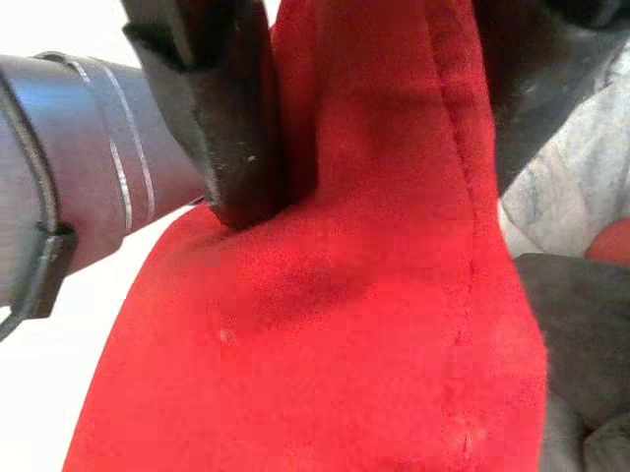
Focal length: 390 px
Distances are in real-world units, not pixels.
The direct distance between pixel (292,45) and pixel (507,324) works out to 2.2 inches.
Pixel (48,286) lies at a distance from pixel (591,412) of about 17.6 inches.
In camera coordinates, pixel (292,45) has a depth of 2.5 inches.
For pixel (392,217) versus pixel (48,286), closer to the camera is pixel (392,217).
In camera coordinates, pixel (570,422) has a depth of 15.0 inches.
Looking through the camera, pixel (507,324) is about 2.2 inches away.
